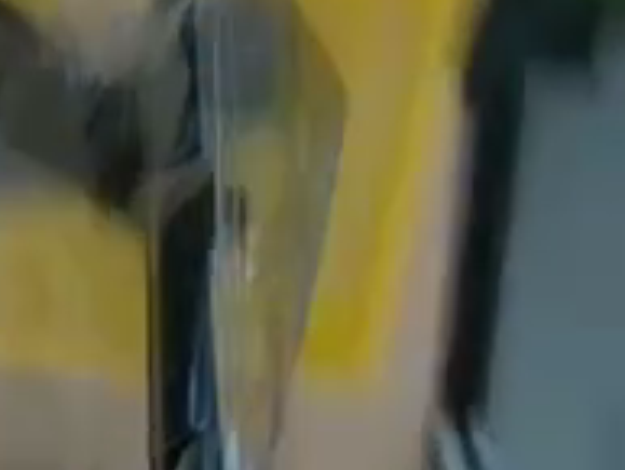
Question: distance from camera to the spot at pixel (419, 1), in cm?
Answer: 31.8

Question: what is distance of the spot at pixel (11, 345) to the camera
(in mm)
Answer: 288

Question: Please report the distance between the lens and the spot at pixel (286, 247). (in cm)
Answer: 31.8

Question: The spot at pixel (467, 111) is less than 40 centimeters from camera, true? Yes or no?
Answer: Yes.

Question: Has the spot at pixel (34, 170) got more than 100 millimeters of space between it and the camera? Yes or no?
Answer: Yes.

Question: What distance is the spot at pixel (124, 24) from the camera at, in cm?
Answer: 28.3

